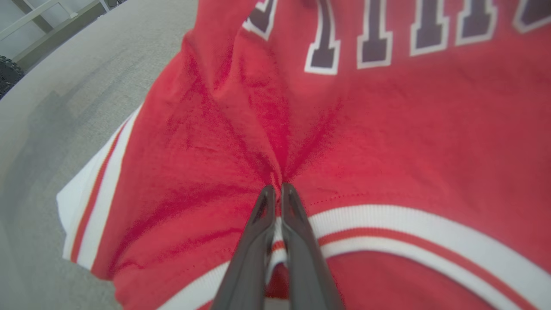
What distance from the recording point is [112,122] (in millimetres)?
168

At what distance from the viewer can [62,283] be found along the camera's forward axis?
0.368ft

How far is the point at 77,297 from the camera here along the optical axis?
106mm

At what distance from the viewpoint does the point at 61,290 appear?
11.0cm
